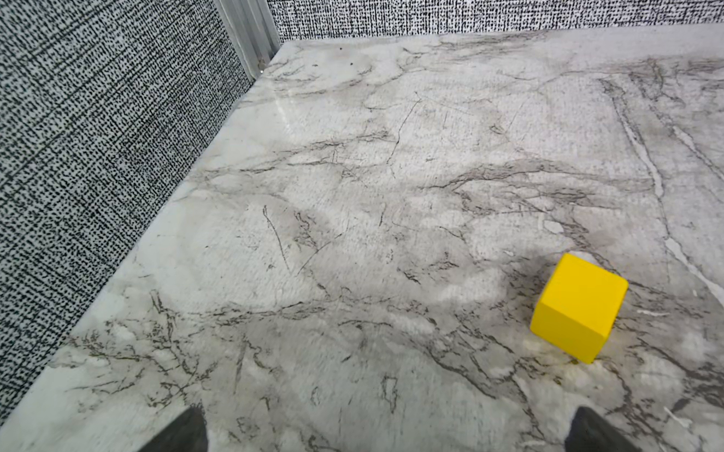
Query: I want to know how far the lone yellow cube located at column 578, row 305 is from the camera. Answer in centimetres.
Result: 15.4 centimetres
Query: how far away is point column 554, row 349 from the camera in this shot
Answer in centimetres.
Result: 17.2 centimetres
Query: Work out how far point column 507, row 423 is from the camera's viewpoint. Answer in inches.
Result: 6.2 inches
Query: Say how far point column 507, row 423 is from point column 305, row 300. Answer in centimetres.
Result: 11.7 centimetres
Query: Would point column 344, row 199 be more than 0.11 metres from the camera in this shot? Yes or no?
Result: yes
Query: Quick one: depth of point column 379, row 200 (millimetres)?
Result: 247 millimetres
